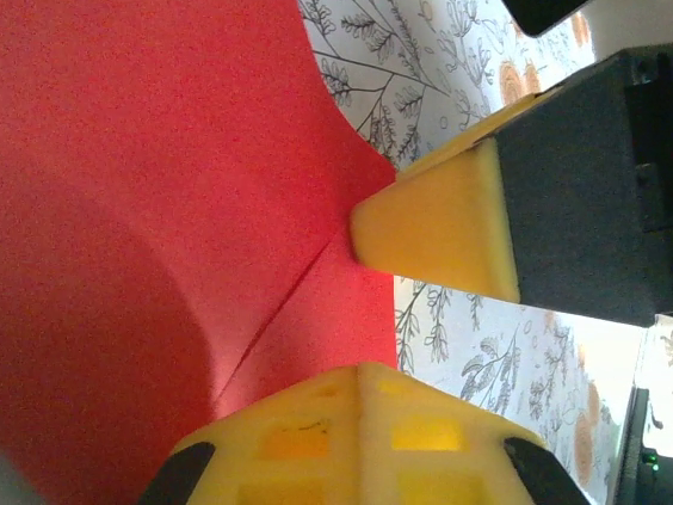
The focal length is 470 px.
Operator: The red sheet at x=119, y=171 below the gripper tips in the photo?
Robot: no
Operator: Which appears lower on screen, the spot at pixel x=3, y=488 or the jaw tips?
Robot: the spot at pixel x=3, y=488
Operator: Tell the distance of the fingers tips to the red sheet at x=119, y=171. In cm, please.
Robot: 6.0
